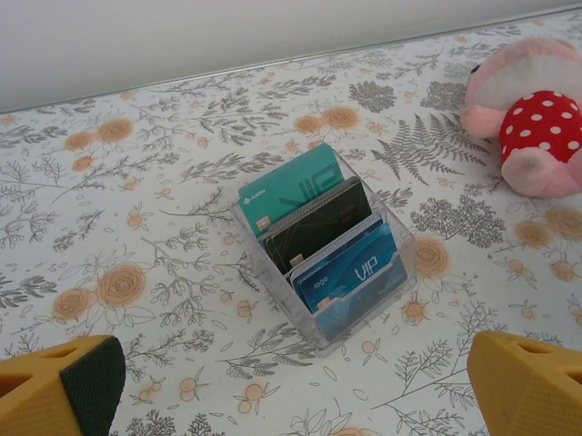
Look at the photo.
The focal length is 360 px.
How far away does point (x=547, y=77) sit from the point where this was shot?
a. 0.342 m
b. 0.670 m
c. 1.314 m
a.
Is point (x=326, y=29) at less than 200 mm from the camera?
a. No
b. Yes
a.
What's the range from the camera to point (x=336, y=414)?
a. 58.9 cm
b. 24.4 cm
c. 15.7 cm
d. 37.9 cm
b.
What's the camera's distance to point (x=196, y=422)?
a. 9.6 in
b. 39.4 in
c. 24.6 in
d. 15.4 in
a.
